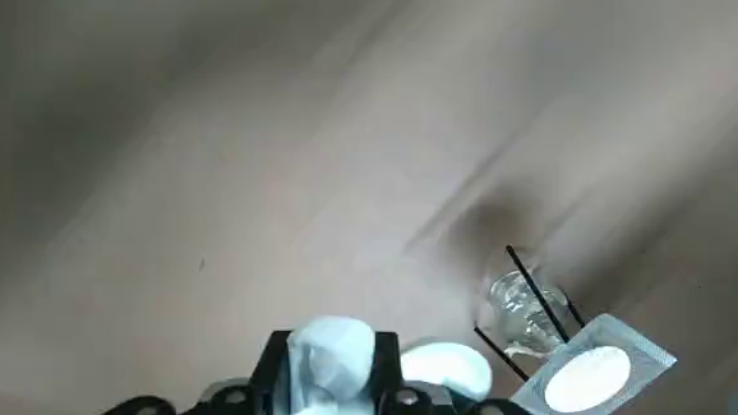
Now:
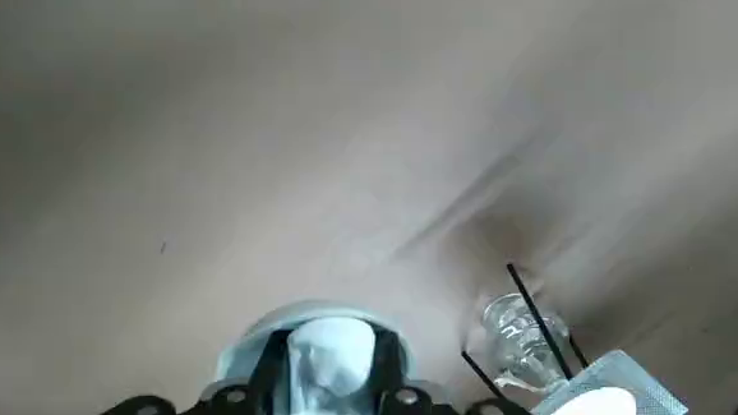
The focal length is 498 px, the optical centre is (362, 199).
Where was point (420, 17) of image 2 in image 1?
[405, 41]
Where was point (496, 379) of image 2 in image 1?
[506, 350]
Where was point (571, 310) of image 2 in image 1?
[569, 281]
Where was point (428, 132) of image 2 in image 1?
[422, 139]
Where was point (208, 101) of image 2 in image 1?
[229, 134]
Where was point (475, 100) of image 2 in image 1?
[461, 106]
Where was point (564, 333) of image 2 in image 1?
[563, 303]
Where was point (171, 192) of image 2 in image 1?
[204, 214]
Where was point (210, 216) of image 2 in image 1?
[238, 232]
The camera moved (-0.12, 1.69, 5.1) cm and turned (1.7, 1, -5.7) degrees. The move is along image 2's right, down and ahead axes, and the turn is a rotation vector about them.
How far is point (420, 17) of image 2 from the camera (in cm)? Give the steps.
Same point in image 1: (405, 41)
Lens distortion: small
Corrected for the turn = (405, 41) rotated by (-1.7, -1, 5.7) degrees = (411, 62)
Parallax in y = 62 - 17 = 45 px
Pixels from centre = 62 - 199 = -137 px
Depth = (focal length * move down - pixels from centre * move ahead) / parallax = (498 * 1.69 - (-137) * 5.1) / 45 = (841.62 - (-698.7)) / 45 = 1540.32 / 45 = 34.2 cm
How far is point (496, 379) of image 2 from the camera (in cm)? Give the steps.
Same point in image 1: (506, 350)
Lens distortion: small
Corrected for the turn = (506, 350) rotated by (-1.7, -1, 5.7) degrees = (482, 379)
Parallax in x = 482 - 496 = -14 px
Pixels from centre = 482 - 362 = 120 px
Depth = (focal length * move right - pixels from centre * move ahead) / parallax = (498 * (-0.12) - 120 * 5.1) / (-14) = (-59.76 - 612) / (-14) = -671.76 / (-14) = 48.0 cm
